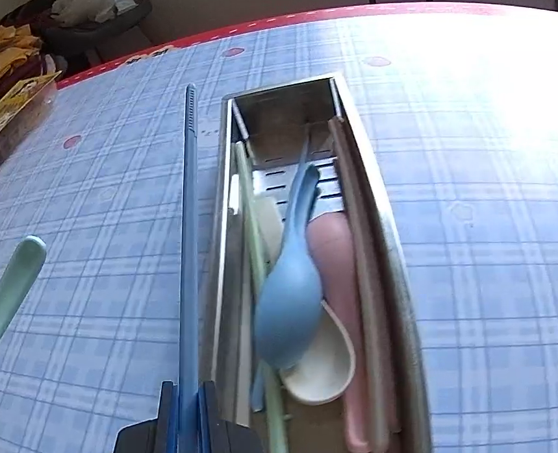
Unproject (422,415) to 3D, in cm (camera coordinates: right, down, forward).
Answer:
(5.8, 6.8, 13.4)

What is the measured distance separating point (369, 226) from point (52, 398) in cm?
22.5

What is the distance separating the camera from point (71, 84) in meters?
0.565

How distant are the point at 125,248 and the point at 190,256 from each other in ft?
0.525

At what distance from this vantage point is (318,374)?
0.174m

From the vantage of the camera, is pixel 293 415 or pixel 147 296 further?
pixel 147 296

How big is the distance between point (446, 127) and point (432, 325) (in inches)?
6.76

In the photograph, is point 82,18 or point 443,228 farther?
point 82,18

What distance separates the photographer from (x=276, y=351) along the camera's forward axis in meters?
0.171

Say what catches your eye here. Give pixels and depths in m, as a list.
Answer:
- blue chopstick (190, 261): 0.144 m
- table (513, 313): 0.192 m
- metal tray (416, 378): 0.145 m

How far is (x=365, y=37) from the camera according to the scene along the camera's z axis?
0.422 metres

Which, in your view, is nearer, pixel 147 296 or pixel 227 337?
pixel 227 337

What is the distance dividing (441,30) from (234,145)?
32.2 cm

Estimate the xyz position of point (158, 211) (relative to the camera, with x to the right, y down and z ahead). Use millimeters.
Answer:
(-93, -13, 301)

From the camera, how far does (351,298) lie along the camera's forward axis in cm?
20.6

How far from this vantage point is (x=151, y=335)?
228 mm

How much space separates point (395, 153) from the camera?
0.946 ft

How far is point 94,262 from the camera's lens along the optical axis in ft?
0.922
